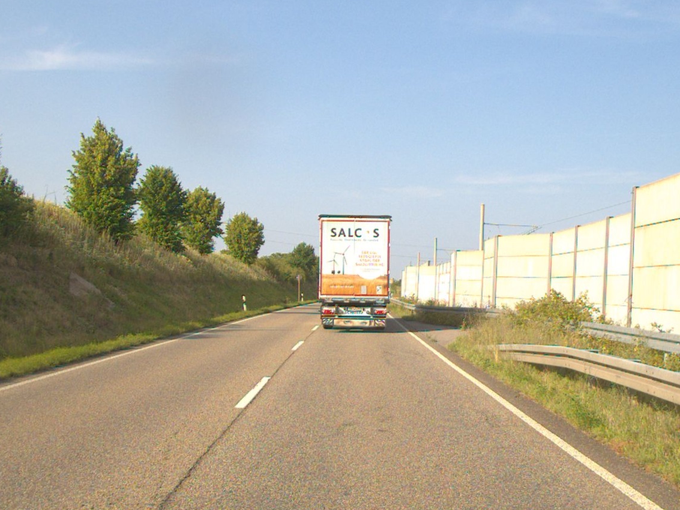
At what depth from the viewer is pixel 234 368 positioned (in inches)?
733

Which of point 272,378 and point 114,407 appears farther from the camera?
point 272,378

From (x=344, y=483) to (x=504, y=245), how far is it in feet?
140

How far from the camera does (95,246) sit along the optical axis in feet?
158

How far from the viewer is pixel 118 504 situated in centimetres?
683

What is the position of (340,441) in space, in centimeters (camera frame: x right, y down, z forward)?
(0, 180, 977)

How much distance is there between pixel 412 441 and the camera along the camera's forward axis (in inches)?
386

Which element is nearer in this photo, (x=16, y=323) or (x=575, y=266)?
(x=16, y=323)

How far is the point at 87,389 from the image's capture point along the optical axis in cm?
1437

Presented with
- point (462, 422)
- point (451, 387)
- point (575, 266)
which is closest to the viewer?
point (462, 422)

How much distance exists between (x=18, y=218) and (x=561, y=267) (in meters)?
22.9

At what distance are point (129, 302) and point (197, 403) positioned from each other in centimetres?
2750

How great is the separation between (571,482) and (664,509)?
102cm

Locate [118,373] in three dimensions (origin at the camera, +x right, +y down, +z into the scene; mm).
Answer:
(-3843, 1969, 16917)

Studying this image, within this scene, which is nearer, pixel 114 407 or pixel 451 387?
pixel 114 407

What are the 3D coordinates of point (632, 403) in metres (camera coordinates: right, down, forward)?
(3.65, 1.77, 11.92)

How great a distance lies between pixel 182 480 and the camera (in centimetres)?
774

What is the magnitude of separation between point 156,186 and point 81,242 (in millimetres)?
25656

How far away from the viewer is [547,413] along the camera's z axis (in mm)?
12135

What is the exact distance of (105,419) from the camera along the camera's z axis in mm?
11164

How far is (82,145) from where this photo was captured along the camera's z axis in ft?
177

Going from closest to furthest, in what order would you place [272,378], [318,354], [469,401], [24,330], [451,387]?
[469,401] < [451,387] < [272,378] < [318,354] < [24,330]

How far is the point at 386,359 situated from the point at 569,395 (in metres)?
8.28
